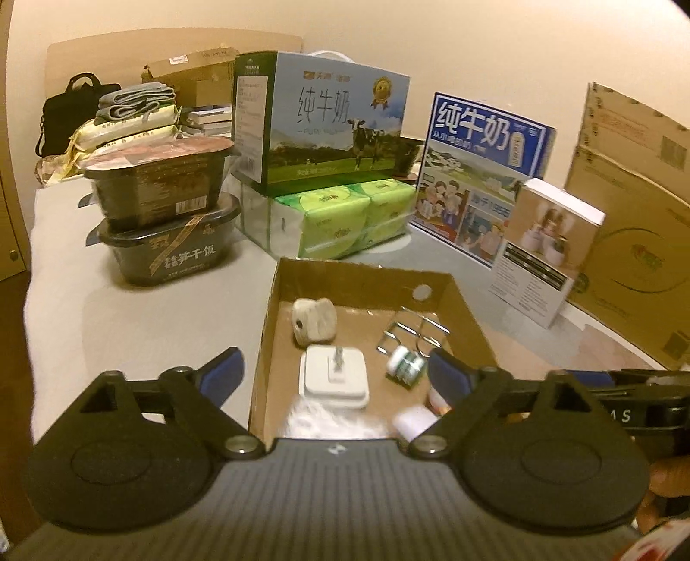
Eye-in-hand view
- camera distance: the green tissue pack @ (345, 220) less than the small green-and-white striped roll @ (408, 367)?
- No.
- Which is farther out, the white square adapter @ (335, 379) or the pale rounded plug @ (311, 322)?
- The pale rounded plug.
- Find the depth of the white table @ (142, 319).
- Roughly 0.331 m.
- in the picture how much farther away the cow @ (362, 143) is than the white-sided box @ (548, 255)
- Roughly 0.101 m.
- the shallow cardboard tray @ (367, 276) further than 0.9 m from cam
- No.
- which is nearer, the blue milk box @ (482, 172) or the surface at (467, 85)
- The blue milk box @ (482, 172).
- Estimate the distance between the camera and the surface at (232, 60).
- Roughly 1.065 m.
